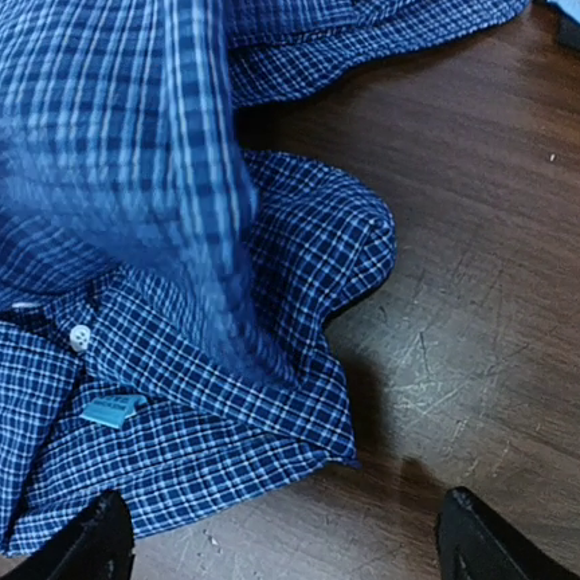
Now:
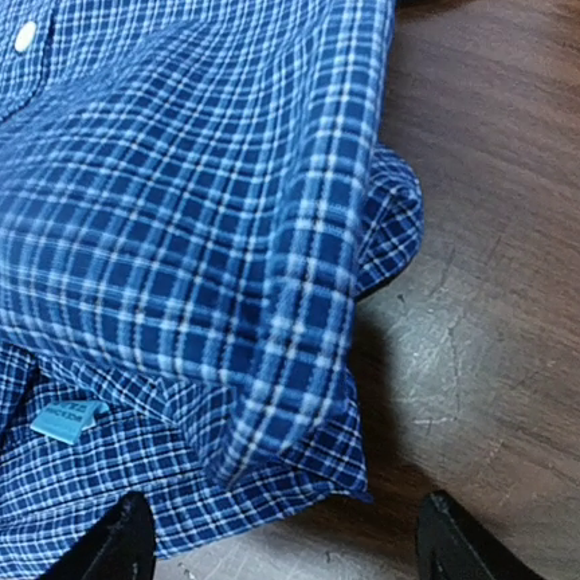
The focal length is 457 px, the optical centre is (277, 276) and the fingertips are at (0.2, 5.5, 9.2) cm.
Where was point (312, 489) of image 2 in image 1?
[312, 457]
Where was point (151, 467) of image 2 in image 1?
[182, 446]
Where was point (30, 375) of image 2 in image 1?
[78, 375]
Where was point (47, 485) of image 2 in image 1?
[92, 465]
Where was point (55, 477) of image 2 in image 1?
[100, 458]
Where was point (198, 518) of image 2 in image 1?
[221, 484]
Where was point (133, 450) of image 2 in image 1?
[168, 432]
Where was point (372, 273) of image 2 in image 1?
[357, 285]
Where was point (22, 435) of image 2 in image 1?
[69, 426]
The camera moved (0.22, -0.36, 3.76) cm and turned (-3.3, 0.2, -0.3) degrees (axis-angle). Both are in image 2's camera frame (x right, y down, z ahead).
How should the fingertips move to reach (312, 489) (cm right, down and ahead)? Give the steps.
Match in image 1: (312, 457)
Lens distortion: significant, but it mostly cancels in the depth
Without the rotation = (312, 457) rotated by (3.3, -0.2, 0.3) degrees = (309, 427)
Shift in y = 427 − 489 = -62 px
Pixels from centre = 427 − 276 = 151 px
Depth = (focal length × move down − pixels from centre × move ahead) ÷ shift = (457 × (-0.36) − 151 × 3.76) ÷ (-62) = (-164.52 − 567.76) ÷ (-62) = -732.28 ÷ (-62) = 11.8 cm
Right of the camera ≈ 1.0 cm
Down from the camera ≈ 6.0 cm
Offset = (right, down, depth) − fingertips = (1.0, 6.0, 11.8) − (0.2, 5.5, 9.2) = (0.8, 0.5, 2.6) cm
If I closed now, would that point be between the fingertips? no
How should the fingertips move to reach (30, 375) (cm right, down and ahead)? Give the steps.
Match in image 1: (78, 375)
Lens distortion: too large to triangulate
Depth by eye ≈ 14.1 cm
Right of the camera ≈ -8.7 cm
Down from the camera ≈ 3.5 cm
Offset = (right, down, depth) − fingertips = (-8.7, 3.5, 14.1) − (0.2, 5.5, 9.2) = (-8.9, -2.0, 4.9) cm
If I closed now, would that point be between the fingertips? no
